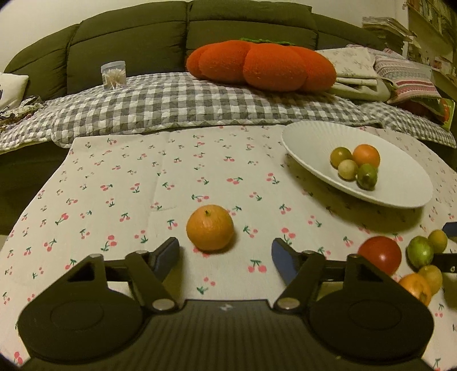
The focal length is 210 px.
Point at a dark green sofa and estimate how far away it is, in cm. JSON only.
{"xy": [128, 42], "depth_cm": 66.2}
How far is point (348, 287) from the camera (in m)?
0.062
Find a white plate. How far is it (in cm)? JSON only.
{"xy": [406, 182], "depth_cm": 20.0}
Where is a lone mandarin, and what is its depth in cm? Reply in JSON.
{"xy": [209, 227], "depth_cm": 14.8}
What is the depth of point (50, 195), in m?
0.206
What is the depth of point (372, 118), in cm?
38.3
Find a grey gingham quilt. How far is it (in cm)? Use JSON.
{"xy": [183, 105], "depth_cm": 34.8}
